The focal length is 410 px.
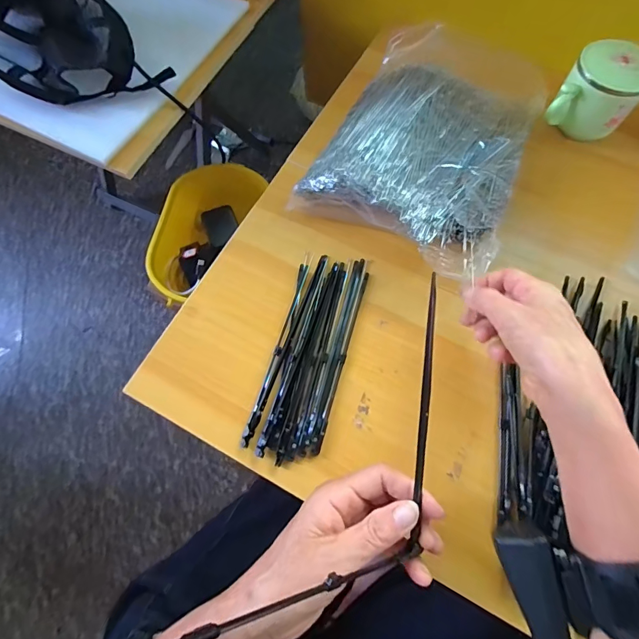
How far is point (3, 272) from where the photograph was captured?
1010 mm

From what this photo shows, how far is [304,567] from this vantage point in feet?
0.884

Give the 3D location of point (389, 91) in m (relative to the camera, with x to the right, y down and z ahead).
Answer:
(0.077, -0.252, 0.415)

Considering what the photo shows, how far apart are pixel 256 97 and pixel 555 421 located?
1.203m

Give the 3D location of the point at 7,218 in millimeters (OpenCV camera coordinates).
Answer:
(-798, -269, 1061)

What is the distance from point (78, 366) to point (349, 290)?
0.779 metres

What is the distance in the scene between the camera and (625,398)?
350mm

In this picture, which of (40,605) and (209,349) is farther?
(40,605)

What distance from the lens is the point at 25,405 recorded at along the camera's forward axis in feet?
2.994

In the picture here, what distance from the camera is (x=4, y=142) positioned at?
3.652 ft

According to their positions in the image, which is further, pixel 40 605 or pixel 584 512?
pixel 40 605

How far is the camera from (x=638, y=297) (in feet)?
1.267

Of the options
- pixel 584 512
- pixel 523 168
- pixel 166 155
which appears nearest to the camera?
pixel 584 512

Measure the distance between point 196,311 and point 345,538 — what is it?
0.240 metres

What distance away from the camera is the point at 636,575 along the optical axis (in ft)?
0.722

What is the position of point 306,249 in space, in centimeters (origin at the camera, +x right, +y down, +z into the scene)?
(-1.2, -7.6, 41.8)

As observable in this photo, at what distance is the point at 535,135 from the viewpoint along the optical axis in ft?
1.505

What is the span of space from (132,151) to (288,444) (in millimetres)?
387

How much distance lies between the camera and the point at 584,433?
0.795 feet

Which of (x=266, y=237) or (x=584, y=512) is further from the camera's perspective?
(x=266, y=237)

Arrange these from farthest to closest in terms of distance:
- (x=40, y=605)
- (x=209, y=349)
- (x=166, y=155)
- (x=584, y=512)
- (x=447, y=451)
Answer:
(x=166, y=155) > (x=40, y=605) > (x=209, y=349) > (x=447, y=451) > (x=584, y=512)

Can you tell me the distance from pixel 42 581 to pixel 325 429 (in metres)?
0.757

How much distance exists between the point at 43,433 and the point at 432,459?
861mm
